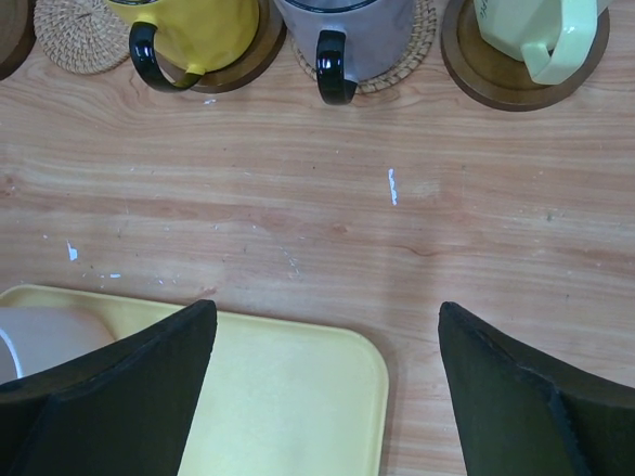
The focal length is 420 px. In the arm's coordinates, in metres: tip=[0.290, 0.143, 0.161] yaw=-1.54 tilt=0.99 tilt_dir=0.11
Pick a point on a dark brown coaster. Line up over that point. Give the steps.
Dark brown coaster: pixel (496, 80)
Spot straight below the gripper: (361, 311)
Gap right in the picture ≈ 0.096 m
Gap up in the picture ≈ 0.156 m
Picture right, in the arm's axes = (cos(yaw), sin(yaw)) = (cos(-1.54), sin(-1.54)) = (0.031, -1.000)
Picture up, in the arm's axes = (-sin(yaw), cos(yaw)) = (1.000, 0.031)
Move = gap right × picture right + gap up × picture up = 0.096 × (0.031, -1.000) + 0.156 × (1.000, 0.031) = (0.159, -0.091) m
Target = tip + move = (0.290, 0.143) + (0.159, -0.091) = (0.449, 0.052) m
Distance to move = √(0.159² + (-0.091)²) = 0.183 m
Lined up before moving (within 0.02 m)? 0.183 ≥ 0.02, so no
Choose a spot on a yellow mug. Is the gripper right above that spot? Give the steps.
Yellow mug: pixel (203, 35)
Spot straight below the gripper: (361, 311)
Gap right in the picture ≈ -0.095 m
Gap up in the picture ≈ 0.176 m
Picture right, in the arm's axes = (cos(yaw), sin(yaw)) = (cos(-1.54), sin(-1.54)) = (0.031, -1.000)
Picture up, in the arm's axes = (-sin(yaw), cos(yaw)) = (1.000, 0.031)
Move = gap right × picture right + gap up × picture up = -0.095 × (0.031, -1.000) + 0.176 × (1.000, 0.031) = (0.173, 0.100) m
Target = tip + move = (0.290, 0.143) + (0.173, 0.100) = (0.463, 0.243) m
Distance to move = √(0.173² + 0.100²) = 0.200 m
Lined up (within 0.02 m)? 0.200 ≥ 0.02, so no
